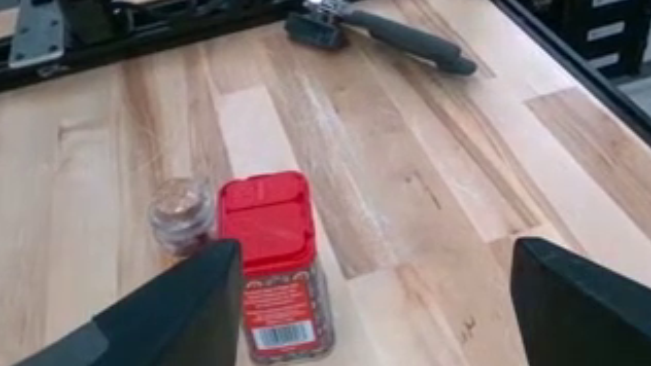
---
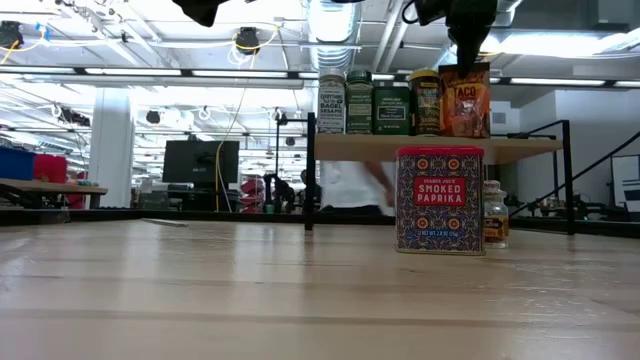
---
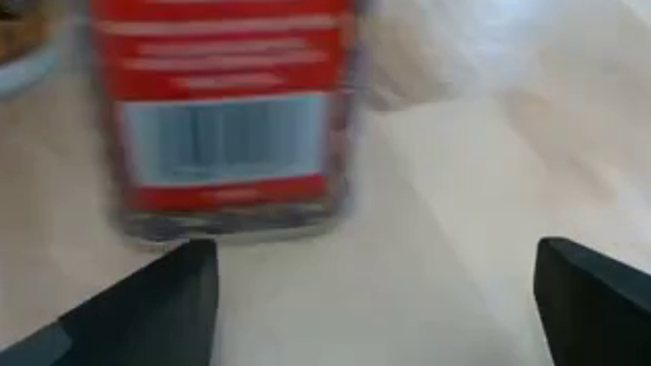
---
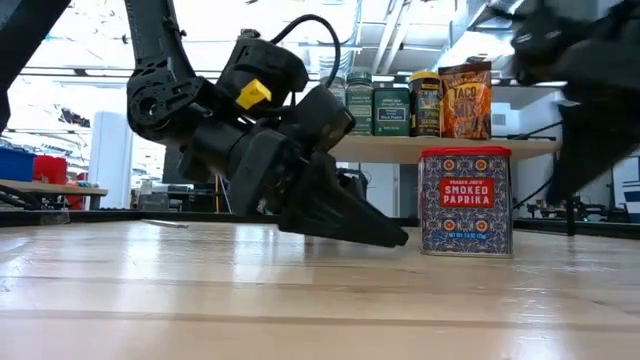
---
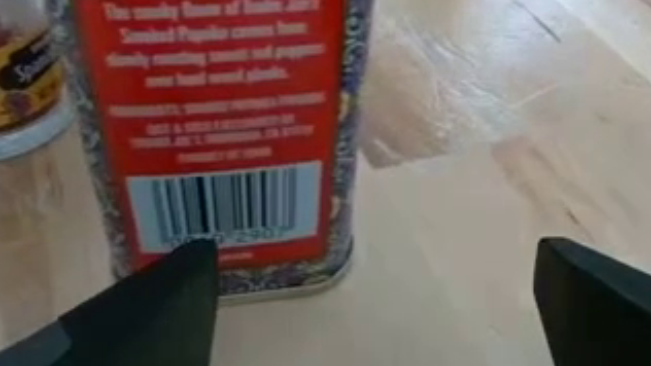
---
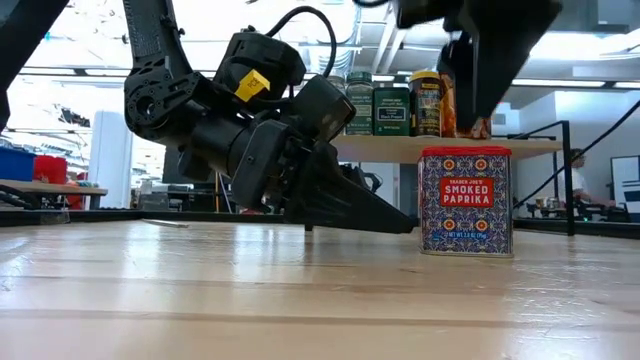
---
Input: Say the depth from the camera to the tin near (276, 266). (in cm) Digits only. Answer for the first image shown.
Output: 31.1
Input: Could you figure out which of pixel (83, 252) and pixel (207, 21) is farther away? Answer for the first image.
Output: pixel (207, 21)
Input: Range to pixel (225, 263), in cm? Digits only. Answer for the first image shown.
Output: 9.6
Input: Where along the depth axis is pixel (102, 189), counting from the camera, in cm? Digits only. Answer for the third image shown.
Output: 13.0
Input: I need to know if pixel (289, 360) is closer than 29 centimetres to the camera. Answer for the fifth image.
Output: Yes.
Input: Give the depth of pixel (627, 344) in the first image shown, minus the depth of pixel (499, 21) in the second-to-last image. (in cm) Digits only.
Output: -12.9
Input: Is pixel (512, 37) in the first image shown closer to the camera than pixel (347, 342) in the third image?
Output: No.
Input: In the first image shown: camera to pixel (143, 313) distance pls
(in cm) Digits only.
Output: 7.8
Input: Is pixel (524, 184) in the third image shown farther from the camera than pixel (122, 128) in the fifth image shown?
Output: Yes.
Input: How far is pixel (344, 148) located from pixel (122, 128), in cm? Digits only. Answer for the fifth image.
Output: 3.4
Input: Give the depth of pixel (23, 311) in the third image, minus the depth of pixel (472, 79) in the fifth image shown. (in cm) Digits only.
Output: -7.0
